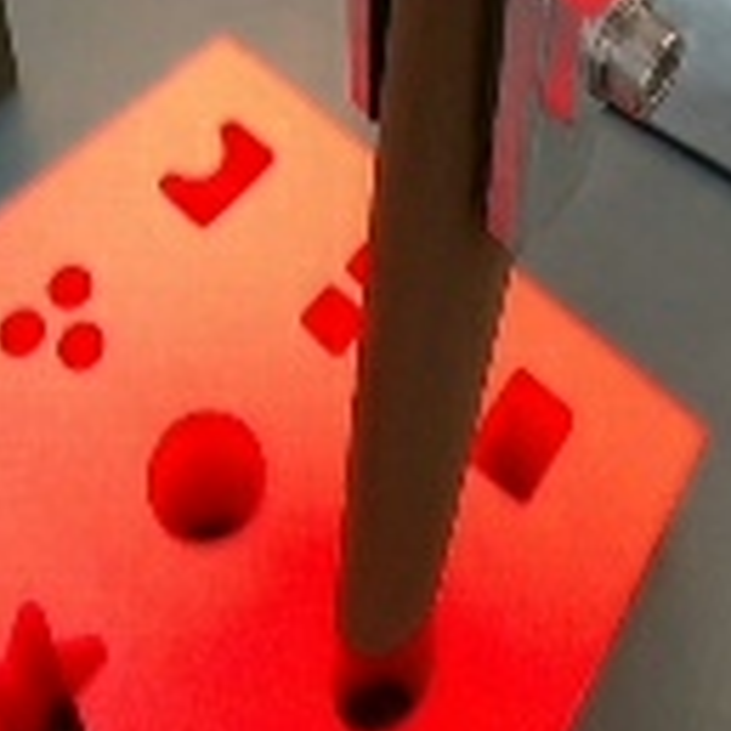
Estimate the real-world distance between the surface at (76,433) and the surface at (444,121). Answer in centimeters. Just the number.
17.6
Estimate the real-world distance between the surface at (212,48) and the surface at (99,2). Answer in centimeters. Just the number.
11.8
Estimate the real-world distance between the surface at (337,99) and the surface at (189,263). Answer in centimeters. Just the number.
15.0
How far away from the viewer does the surface at (189,263) sit? Answer in centimeters. Just the number.
31.3
In this picture, how far from the camera is the surface at (99,2)? Answer in centimeters. Just the number.
45.2
Which is closer to the camera if you compare the surface at (444,121) and the surface at (76,433)?
surface at (444,121)
